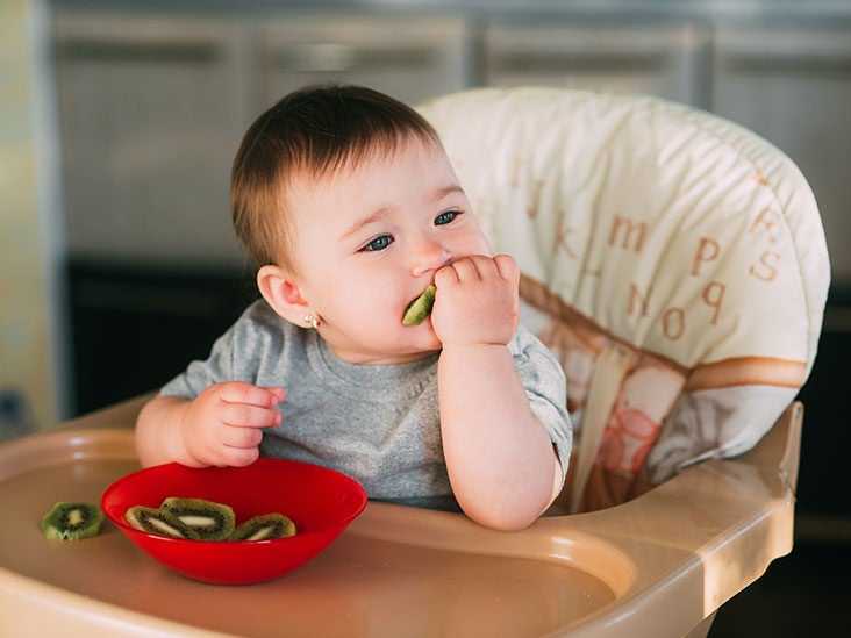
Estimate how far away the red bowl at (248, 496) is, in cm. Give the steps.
Endpoints: (104, 514), (367, 501)
Physical size ≈ 20.3 cm
Apparent size = √((367 - 104)² + (514 - 501)²) = 263 px
Focal length ≈ 1130 px
Depth = focal length · physical size / apparent size = 1130 · 20.3 / 263 = 87.2 cm
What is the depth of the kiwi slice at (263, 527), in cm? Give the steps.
Endpoints: (229, 537), (296, 528)
Physical size ≈ 5.1 cm
Apparent size = √((296 - 229)² + (537 - 528)²) = 68 px
Depth = focal length · physical size / apparent size = 1130 · 5.1 / 68 = 84.8 cm
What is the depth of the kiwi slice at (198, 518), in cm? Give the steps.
Endpoints: (160, 509), (235, 526)
Physical size ≈ 5.9 cm
Apparent size = √((235 - 160)² + (526 - 509)²) = 77 px
Depth = focal length · physical size / apparent size = 1130 · 5.9 / 77 = 86.6 cm
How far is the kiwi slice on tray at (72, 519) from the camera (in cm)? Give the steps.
Endpoints: (40, 521), (104, 521)
Physical size ≈ 5.1 cm
Apparent size = 104 - 40 = 64 px
Depth = focal length · physical size / apparent size = 1130 · 5.1 / 64 = 90.0 cm
